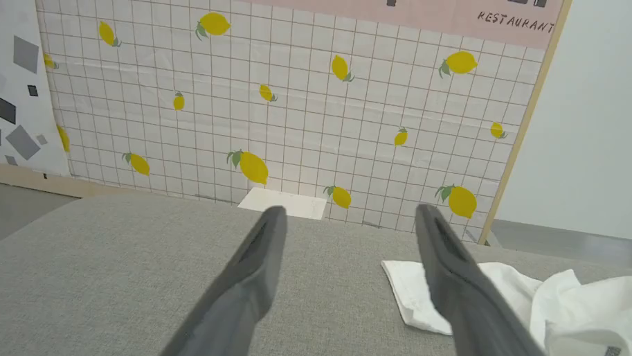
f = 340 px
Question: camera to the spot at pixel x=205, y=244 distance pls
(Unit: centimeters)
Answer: Maybe 37.0 centimeters.

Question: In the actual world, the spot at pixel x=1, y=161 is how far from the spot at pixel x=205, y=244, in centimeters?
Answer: Just about 113.5 centimeters.

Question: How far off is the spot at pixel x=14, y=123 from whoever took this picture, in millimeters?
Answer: The spot at pixel x=14, y=123 sits about 1023 millimeters away.

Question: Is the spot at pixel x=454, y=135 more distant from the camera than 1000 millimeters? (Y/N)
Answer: N

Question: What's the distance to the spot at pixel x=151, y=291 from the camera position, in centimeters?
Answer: Depth: 30.0 centimeters.

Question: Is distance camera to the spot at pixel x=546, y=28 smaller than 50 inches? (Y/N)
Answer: Y

